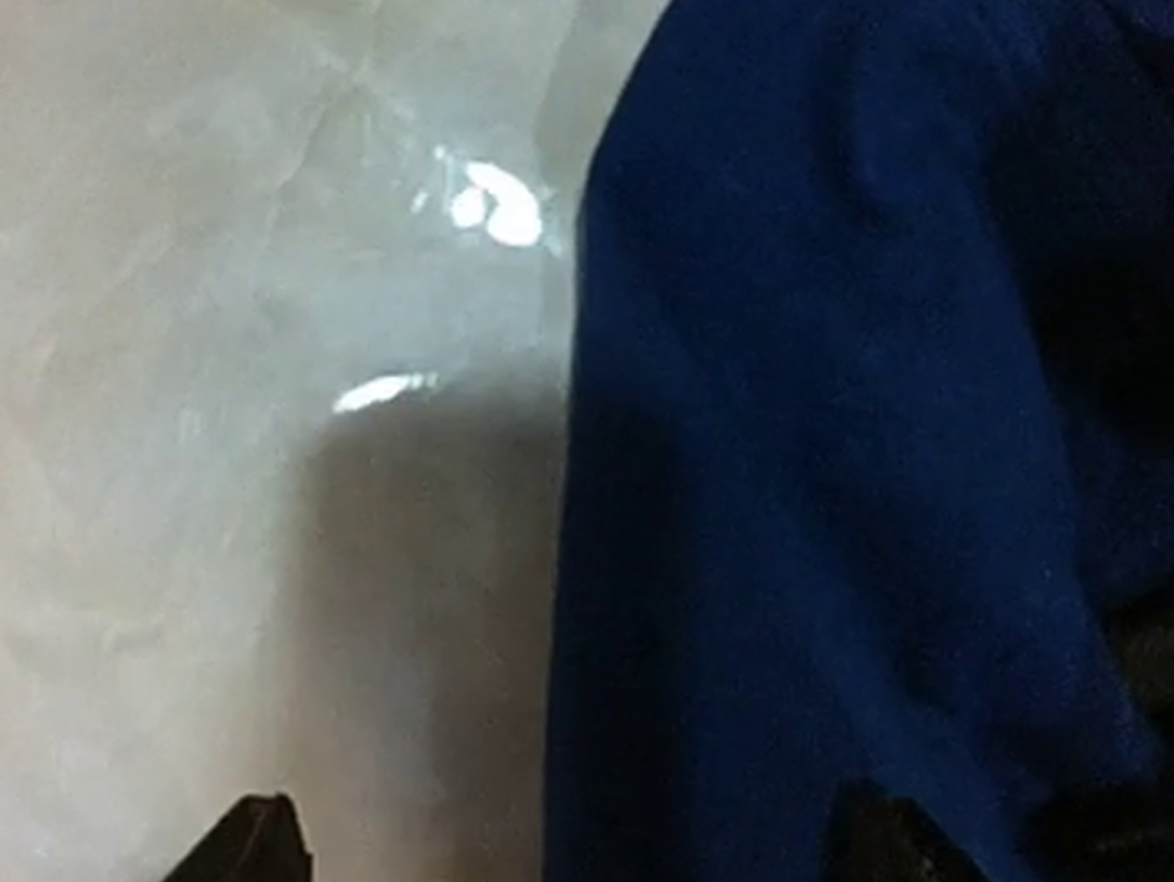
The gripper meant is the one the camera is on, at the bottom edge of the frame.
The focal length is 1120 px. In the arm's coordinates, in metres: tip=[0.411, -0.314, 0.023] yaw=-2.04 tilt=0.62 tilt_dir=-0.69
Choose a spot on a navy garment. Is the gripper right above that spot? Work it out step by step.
Navy garment: at (1034, 224)
Going straight down, the gripper lands at: (553, 809)
Error right in the image ≈ 0.056 m
Error up in the image ≈ 0.064 m
Image right, in the arm's axes = (cos(yaw), sin(yaw)) = (cos(-2.04), sin(-2.04)) = (-0.452, -0.892)
Image up, in the arm's axes = (-sin(yaw), cos(yaw)) = (0.892, -0.452)
Move = error right * image right + error up * image up = 0.056 * (-0.452, -0.892) + 0.064 * (0.892, -0.452) = (0.032, -0.079) m
Goal = tip + move = (0.411, -0.314) + (0.032, -0.079) = (0.443, -0.393) m
Length of the move = sqrt(0.032^2 + (-0.079)^2) = 0.085 m
Lined up (within 0.02 m)? 0.085 >= 0.02, so no
